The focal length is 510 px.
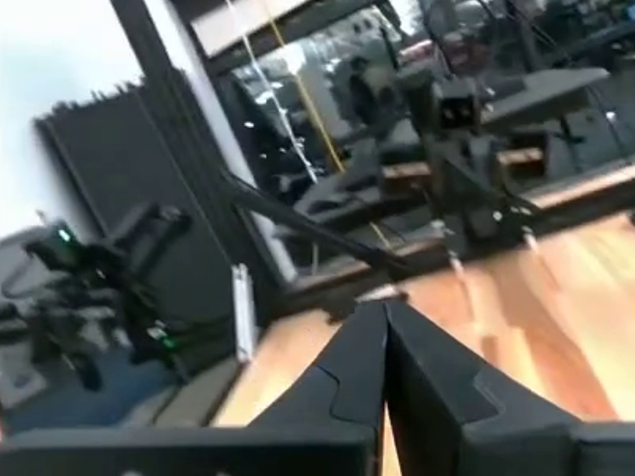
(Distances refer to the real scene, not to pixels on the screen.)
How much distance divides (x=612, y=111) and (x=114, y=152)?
124.72 inches

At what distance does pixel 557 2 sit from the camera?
320.2cm

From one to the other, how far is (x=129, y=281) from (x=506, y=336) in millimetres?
623

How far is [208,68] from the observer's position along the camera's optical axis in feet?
12.400

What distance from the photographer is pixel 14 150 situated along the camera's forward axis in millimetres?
2981

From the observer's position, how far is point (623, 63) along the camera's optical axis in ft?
10.368

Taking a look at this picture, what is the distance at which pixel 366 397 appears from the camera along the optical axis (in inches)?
2.52

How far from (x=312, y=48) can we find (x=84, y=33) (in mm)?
1498

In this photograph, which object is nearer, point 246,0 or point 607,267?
point 607,267

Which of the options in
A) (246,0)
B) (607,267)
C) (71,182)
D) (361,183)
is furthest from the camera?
(246,0)

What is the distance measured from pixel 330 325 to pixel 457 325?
0.209 m

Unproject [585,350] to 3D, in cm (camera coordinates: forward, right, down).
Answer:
(44.0, 23.7, 10.0)

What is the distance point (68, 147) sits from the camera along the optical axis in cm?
304.4

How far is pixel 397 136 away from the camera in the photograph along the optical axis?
559mm

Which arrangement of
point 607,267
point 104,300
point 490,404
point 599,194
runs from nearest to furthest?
1. point 490,404
2. point 607,267
3. point 599,194
4. point 104,300

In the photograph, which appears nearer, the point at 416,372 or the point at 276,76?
the point at 416,372

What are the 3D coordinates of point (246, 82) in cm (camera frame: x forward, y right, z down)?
(377.8, -51.9, -114.9)

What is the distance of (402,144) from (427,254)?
10.44 inches

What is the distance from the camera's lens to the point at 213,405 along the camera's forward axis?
2.097 ft

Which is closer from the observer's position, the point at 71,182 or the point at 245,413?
the point at 245,413

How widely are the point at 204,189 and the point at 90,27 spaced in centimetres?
314.7

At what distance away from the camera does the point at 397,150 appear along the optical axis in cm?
54.8

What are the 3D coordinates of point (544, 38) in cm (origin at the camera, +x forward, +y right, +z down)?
(327.6, 150.2, -131.9)
